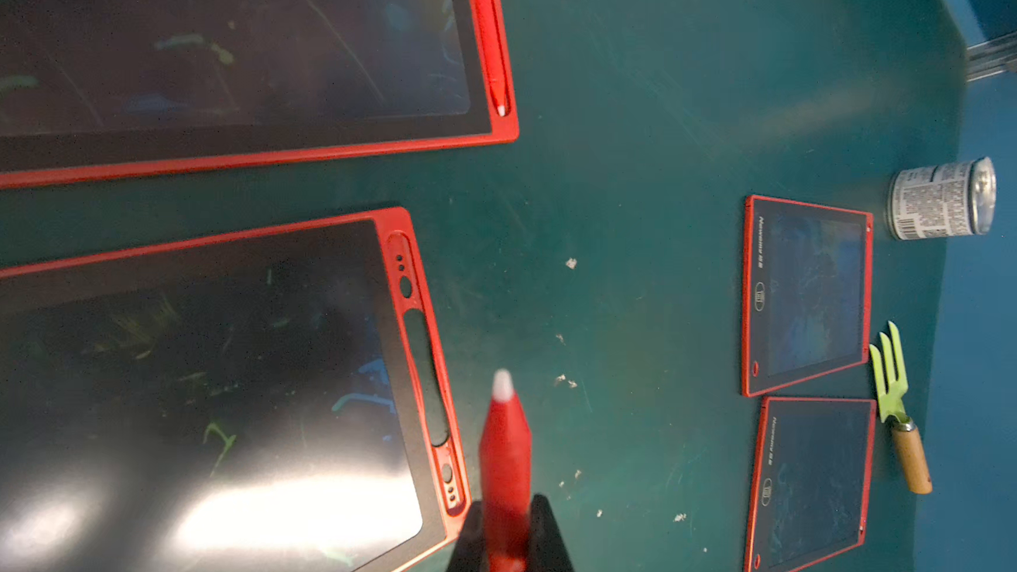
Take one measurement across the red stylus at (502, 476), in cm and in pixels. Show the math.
Physical size ≈ 1.1 cm
Endpoints: (480, 476), (531, 476)
Size in pixels = 531 - 480 = 51 px
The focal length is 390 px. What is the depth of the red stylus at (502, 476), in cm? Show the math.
Depth = focal length · physical size / size in pixels = 390 · 1.1 / 51 = 8.4 cm
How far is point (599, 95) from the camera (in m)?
0.22
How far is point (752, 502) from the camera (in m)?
0.31
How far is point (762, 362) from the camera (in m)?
0.30
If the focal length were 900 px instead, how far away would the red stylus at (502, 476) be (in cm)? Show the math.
Depth = focal length · physical size / size in pixels = 900 · 1.1 / 51 = 19.4 cm
